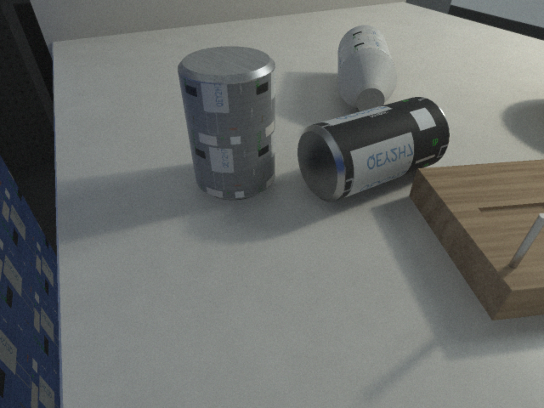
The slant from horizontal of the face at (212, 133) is 90°.
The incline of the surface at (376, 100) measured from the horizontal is 90°.
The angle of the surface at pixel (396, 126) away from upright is 58°.
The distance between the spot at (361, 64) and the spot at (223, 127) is 22.4 cm.
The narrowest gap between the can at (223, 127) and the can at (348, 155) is 2.0 cm.
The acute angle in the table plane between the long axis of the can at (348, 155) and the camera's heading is 61°.
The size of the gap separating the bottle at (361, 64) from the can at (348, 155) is 3.6 cm.
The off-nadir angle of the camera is 51°.
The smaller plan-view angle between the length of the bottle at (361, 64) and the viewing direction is 8°.
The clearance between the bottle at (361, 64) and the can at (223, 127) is 12.2 cm.
